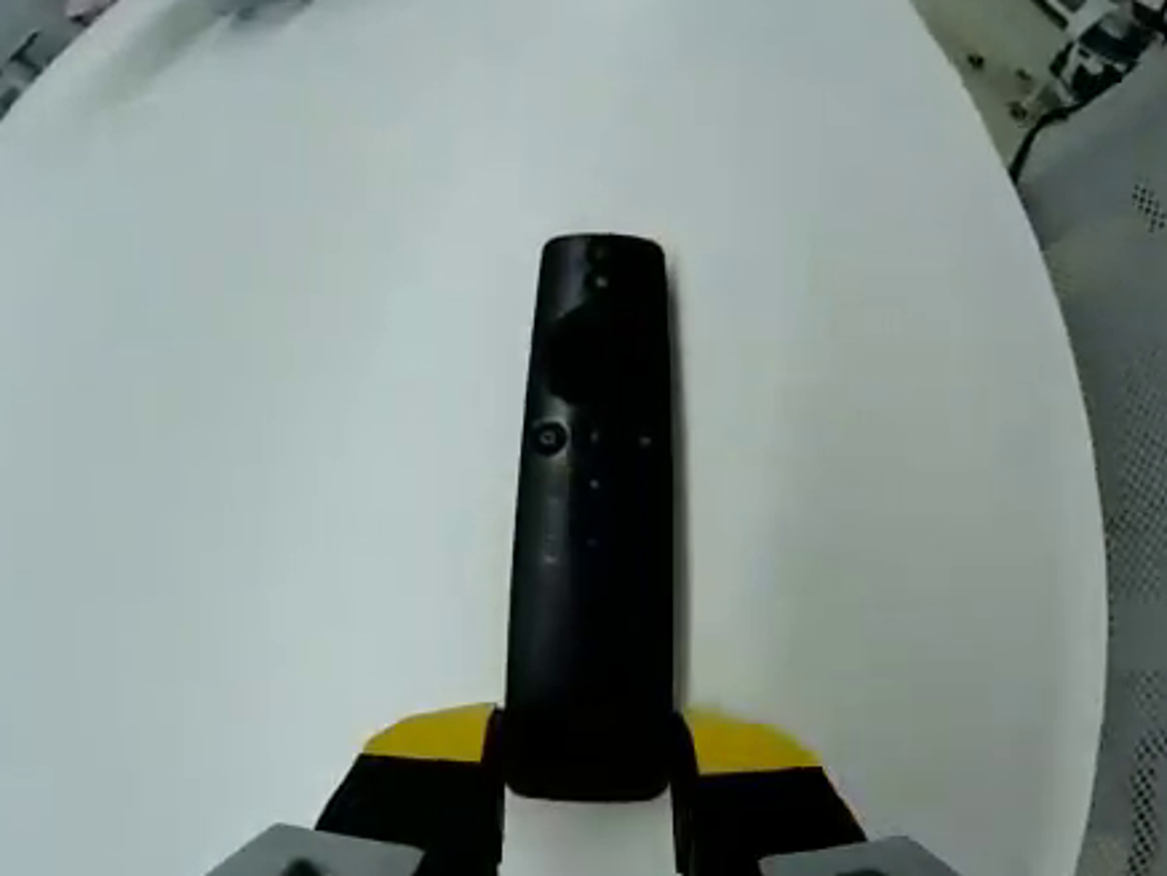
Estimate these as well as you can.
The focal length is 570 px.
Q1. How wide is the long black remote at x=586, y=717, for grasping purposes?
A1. 3.4 cm

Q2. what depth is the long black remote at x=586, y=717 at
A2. 10.6 cm

